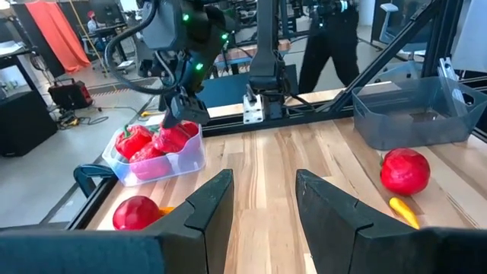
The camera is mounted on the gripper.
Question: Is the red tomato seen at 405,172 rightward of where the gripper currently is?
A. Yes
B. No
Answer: A

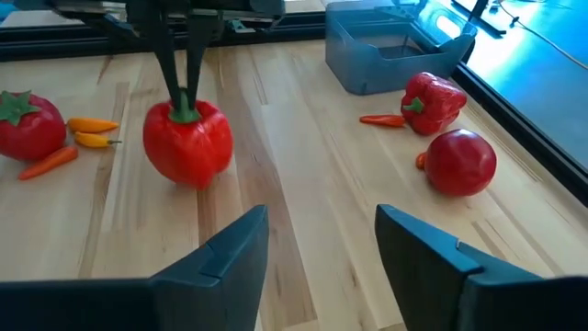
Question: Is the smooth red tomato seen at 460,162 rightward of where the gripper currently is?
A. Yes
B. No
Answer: A

